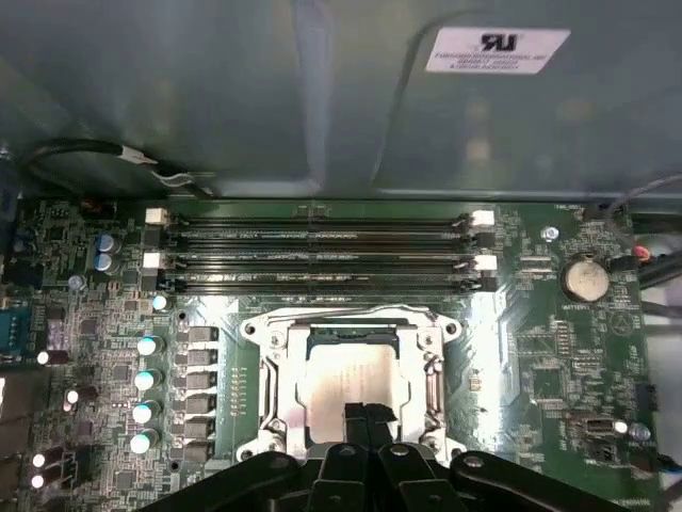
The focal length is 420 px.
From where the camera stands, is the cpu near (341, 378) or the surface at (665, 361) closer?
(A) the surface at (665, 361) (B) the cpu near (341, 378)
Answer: B
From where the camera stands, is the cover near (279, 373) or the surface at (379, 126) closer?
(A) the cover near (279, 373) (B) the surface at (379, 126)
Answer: B
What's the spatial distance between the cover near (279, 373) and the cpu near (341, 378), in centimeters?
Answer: 2.8 centimeters
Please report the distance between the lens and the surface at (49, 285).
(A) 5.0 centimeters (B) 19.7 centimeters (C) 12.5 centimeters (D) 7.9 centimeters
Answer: B
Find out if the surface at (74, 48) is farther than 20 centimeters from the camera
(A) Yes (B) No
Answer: B
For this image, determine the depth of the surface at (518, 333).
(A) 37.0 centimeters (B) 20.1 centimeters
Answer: B
